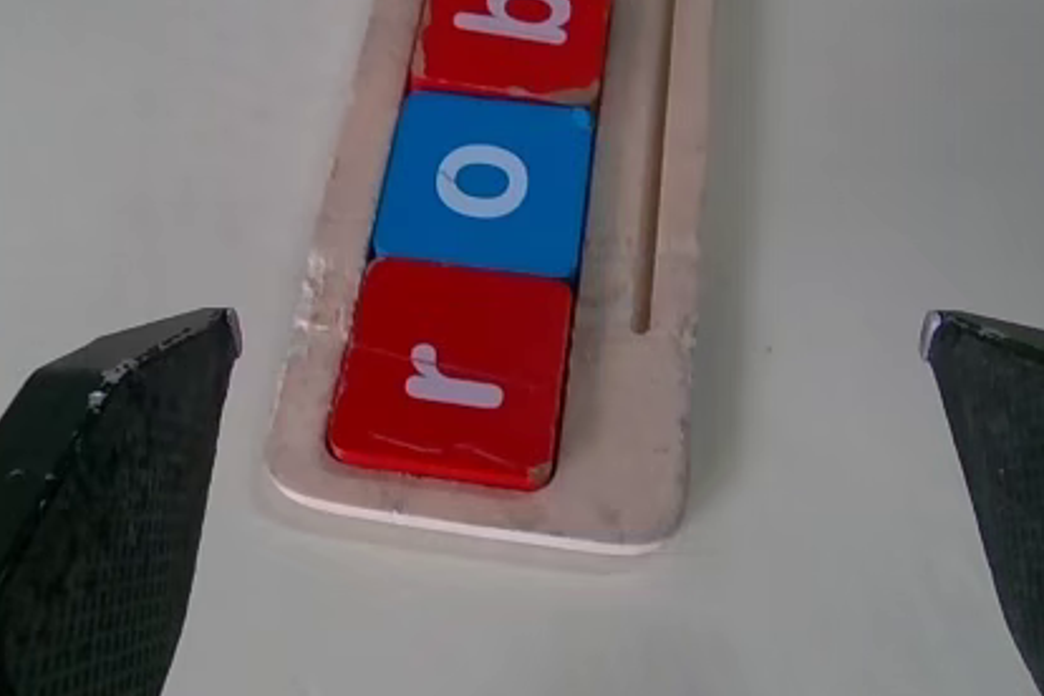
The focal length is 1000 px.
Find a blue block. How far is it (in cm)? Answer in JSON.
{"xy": [485, 185], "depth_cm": 15.1}
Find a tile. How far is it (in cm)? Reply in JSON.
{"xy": [515, 29], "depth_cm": 16.4}
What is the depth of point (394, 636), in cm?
13.4
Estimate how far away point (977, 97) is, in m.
0.18
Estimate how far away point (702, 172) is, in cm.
16.0
